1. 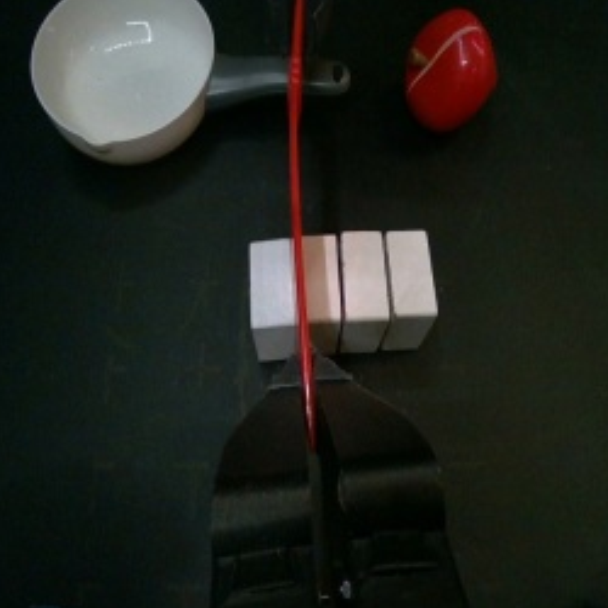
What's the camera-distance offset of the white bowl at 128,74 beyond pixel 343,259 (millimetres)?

92 mm

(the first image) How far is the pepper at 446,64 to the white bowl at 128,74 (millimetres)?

222 mm

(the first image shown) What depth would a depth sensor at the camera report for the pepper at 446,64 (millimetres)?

223 mm

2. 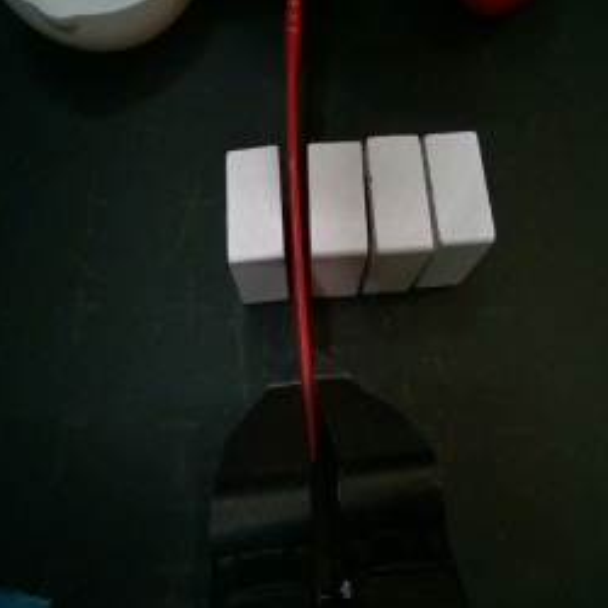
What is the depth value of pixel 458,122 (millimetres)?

193 mm

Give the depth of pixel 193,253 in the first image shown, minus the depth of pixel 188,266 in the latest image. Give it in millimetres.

58 mm

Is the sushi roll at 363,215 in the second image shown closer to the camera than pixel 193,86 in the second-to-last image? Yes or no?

yes

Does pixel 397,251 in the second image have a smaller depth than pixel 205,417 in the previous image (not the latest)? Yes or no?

yes

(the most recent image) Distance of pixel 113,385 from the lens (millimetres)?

163 mm

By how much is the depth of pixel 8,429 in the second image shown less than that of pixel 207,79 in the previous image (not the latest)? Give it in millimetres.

92 mm

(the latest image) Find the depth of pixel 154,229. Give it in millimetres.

180 mm

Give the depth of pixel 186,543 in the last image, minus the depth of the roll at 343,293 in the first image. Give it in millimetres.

-34 mm

